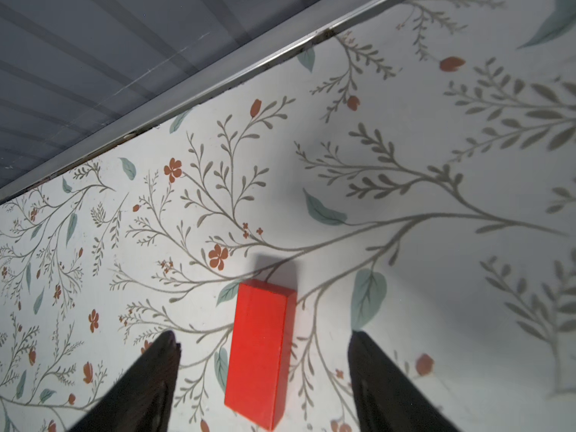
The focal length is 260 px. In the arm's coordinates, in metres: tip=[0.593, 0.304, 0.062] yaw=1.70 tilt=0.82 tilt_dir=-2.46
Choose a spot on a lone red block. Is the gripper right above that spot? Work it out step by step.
Lone red block: pixel (260, 350)
Going straight down, the gripper lands at: (310, 320)
Error right in the image ≈ -0.022 m
Error up in the image ≈ -0.013 m
Image right, in the arm's axes = (cos(yaw), sin(yaw)) = (cos(1.70), sin(1.70)) = (-0.129, 0.992)
Image up, in the arm's axes = (-sin(yaw), cos(yaw)) = (-0.992, -0.129)
Move = error right × image right + error up × image up = -0.022 × (-0.129, 0.992) + (-0.013) × (-0.992, -0.129) = (0.016, -0.020) m
Goal = tip + move = (0.593, 0.304) + (0.016, -0.020) = (0.609, 0.284) m
Length of the move = √(0.016² + (-0.020)²) = 0.026 m
Lined up (within 0.02 m)? 0.026 ≥ 0.02, so no
